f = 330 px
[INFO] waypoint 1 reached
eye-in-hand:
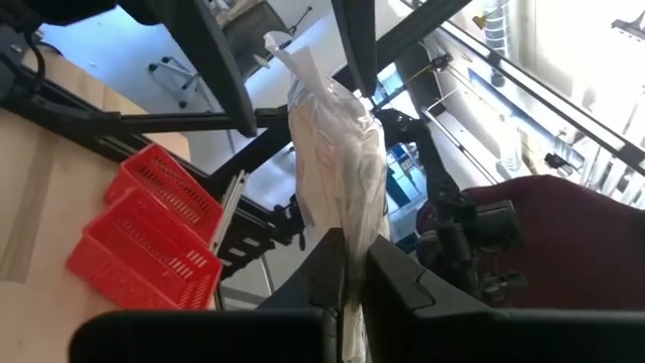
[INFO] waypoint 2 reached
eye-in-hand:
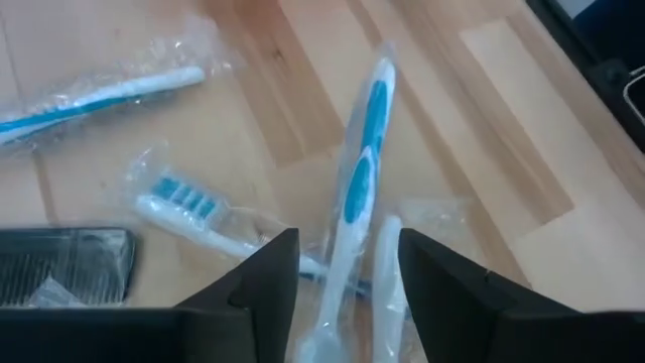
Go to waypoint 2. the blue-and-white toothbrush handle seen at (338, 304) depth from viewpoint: 0.12 m.
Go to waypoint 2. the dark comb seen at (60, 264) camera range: 0.13 m.
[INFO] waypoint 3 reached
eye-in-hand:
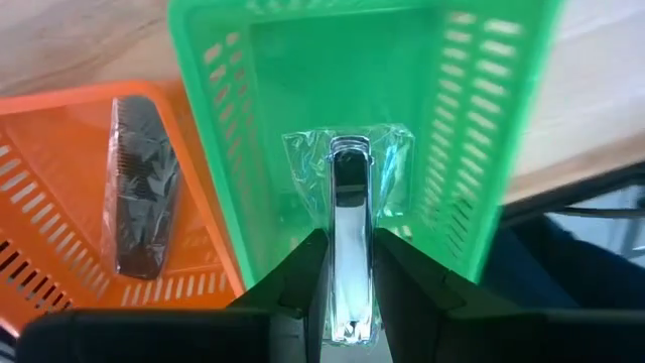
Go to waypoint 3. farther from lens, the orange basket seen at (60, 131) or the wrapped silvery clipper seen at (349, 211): The orange basket.
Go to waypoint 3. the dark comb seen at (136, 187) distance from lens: 0.17 m.
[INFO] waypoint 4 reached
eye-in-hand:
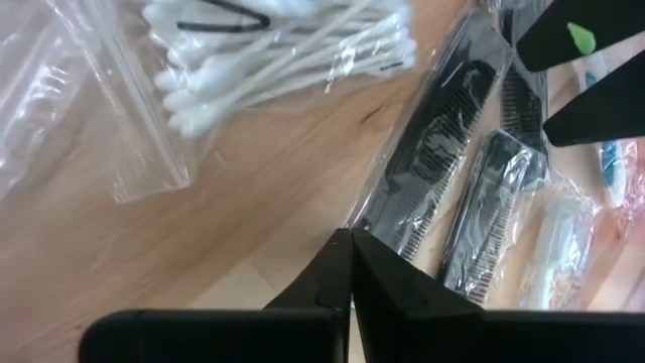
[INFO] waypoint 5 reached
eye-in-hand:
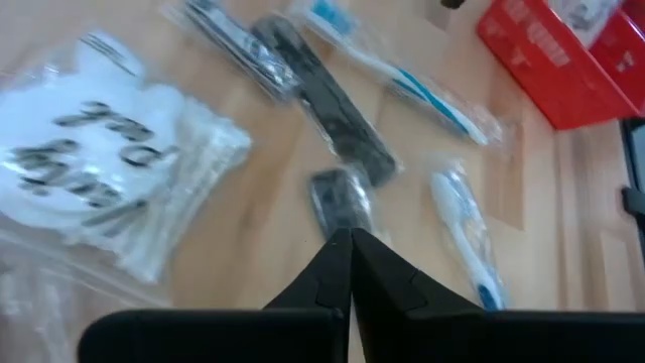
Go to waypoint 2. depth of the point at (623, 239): 0.15 m.
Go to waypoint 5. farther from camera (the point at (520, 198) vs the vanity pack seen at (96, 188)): The point at (520, 198).
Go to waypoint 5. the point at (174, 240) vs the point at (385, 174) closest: The point at (174, 240).
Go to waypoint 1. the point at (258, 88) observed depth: 3.66 m.
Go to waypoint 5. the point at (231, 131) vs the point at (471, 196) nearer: The point at (231, 131).
